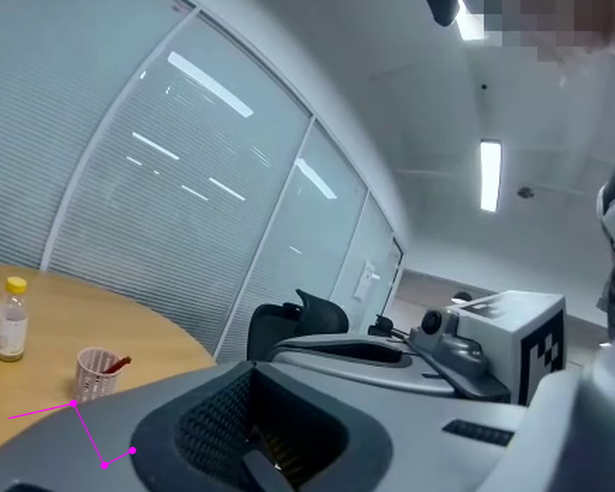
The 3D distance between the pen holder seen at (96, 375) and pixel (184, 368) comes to 0.35 meters.
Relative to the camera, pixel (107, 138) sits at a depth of 0.66 meters.
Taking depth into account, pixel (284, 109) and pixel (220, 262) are 1.20 meters apart.
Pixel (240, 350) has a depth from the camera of 1.48 meters.
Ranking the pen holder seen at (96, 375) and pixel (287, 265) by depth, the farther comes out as pixel (287, 265).
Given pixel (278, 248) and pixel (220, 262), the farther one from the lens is pixel (278, 248).
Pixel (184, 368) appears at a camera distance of 0.53 meters.
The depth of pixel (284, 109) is 1.43 meters.
